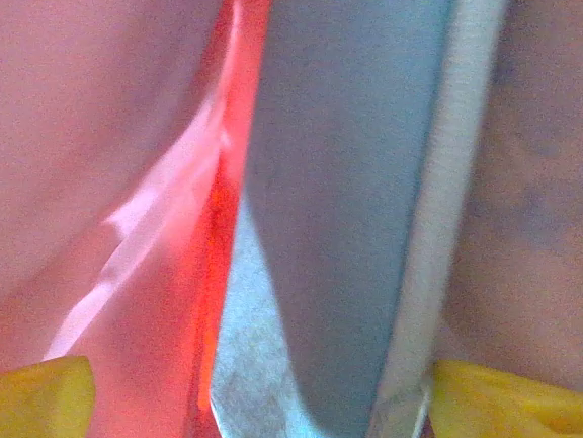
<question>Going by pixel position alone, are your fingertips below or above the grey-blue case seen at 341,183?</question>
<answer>The fingertips appear below the grey-blue case seen at 341,183 in the shot.</answer>
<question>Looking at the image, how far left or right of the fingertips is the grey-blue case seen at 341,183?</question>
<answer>Probably 0.7 inches to the right.</answer>
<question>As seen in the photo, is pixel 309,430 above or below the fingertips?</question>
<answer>In the photo, pixel 309,430 is below the fingertips.</answer>
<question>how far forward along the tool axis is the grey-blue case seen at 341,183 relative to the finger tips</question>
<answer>0.7 inches from the fingertips.</answer>
